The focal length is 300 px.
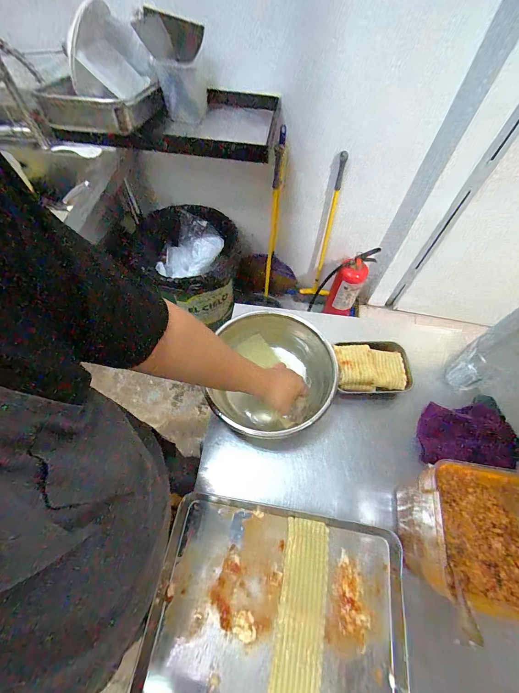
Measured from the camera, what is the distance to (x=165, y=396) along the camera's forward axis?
1.423 meters

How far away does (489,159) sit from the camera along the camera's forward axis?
968mm

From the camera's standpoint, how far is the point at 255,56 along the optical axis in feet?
2.740

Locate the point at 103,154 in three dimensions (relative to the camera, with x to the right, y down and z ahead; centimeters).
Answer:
(-57.0, -69.8, 108.5)

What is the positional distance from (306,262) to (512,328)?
1048 millimetres

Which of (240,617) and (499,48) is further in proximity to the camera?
(499,48)

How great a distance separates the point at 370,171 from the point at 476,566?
3.560 feet

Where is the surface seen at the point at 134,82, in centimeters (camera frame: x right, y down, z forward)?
(-37.6, -79.3, 89.5)

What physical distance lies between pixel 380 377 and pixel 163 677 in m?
0.626

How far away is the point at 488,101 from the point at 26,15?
1301 mm

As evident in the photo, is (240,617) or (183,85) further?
(183,85)

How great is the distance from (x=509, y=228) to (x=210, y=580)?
1.498 meters

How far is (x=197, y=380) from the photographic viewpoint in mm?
478

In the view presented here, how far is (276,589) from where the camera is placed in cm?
50.5

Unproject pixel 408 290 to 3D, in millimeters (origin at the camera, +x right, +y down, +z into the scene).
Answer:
(732, -275, 1459)

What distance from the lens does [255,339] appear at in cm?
69.4

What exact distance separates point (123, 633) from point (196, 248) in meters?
1.180

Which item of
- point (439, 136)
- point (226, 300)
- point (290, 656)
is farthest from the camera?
point (226, 300)

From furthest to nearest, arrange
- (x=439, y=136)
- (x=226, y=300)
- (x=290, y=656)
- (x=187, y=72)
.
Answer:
(x=226, y=300)
(x=439, y=136)
(x=187, y=72)
(x=290, y=656)

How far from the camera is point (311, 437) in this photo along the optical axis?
638 mm

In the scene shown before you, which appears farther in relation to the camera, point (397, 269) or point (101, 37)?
point (397, 269)

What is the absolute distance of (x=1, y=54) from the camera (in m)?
0.863

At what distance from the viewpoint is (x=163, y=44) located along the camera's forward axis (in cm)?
75.2
